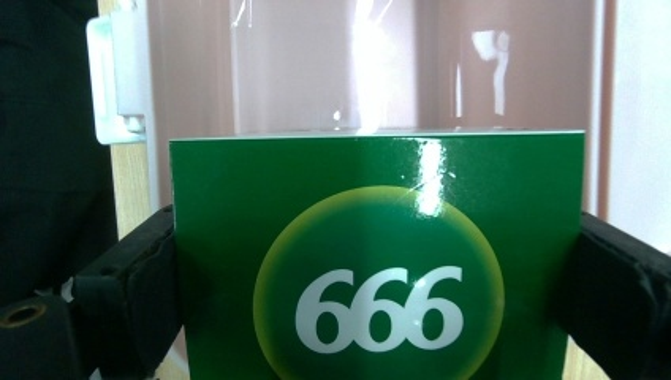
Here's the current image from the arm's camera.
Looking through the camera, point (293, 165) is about 7 centimeters away.
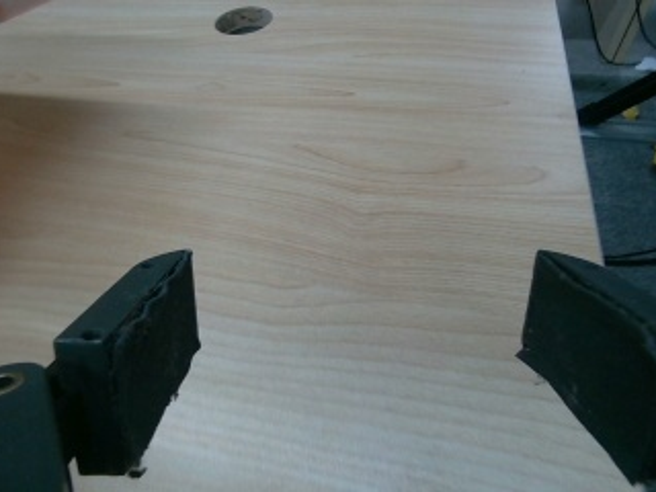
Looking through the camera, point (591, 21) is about 142 centimeters away.
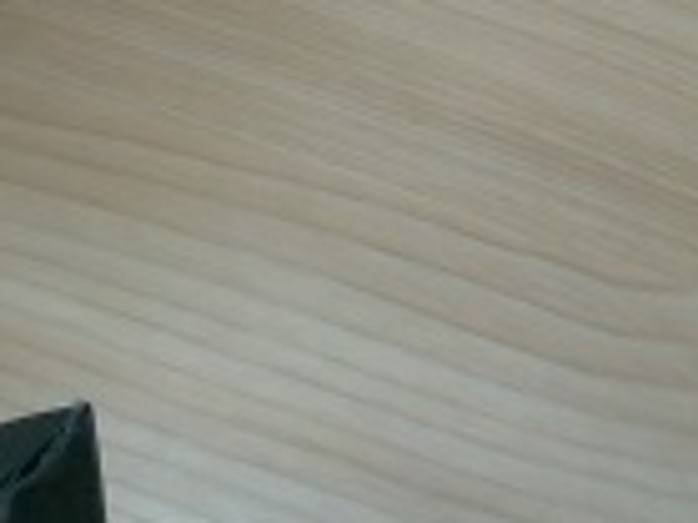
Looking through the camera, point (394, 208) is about 20 centimeters away.
